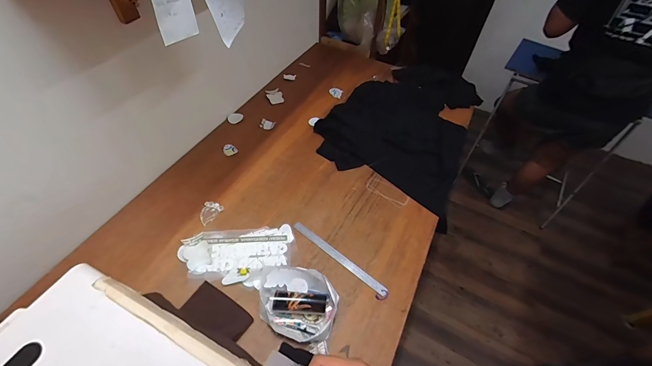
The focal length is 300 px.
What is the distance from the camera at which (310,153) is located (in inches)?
45.03

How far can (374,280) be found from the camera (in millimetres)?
854

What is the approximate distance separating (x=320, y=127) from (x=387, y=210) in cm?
43.5

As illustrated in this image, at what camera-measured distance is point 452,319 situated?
5.207 feet

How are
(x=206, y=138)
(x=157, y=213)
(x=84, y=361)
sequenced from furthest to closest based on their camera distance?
(x=206, y=138) → (x=157, y=213) → (x=84, y=361)

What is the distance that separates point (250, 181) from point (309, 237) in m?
0.30

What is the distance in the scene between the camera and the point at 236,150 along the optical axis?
3.696ft

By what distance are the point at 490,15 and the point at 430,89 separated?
60.35 inches

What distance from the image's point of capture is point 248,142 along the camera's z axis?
3.815 ft

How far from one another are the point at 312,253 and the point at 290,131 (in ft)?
1.78

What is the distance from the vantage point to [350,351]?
2.428 ft

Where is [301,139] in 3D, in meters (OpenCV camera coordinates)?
(-0.096, -0.171, 1.198)

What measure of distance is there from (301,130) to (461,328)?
4.279 ft

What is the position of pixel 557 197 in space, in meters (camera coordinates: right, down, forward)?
(1.521, 0.097, 1.985)

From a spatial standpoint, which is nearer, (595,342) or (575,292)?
(595,342)

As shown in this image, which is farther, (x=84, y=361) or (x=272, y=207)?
(x=272, y=207)

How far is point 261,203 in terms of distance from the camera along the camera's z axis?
99.3cm

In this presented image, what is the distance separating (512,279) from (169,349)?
1869mm

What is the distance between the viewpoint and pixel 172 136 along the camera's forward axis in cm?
103.8

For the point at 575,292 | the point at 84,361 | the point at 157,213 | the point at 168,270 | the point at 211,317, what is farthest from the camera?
the point at 575,292

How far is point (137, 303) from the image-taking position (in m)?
0.62

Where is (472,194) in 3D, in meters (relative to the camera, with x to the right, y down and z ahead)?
(1.033, 0.079, 2.130)

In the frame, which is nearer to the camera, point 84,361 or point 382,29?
point 84,361
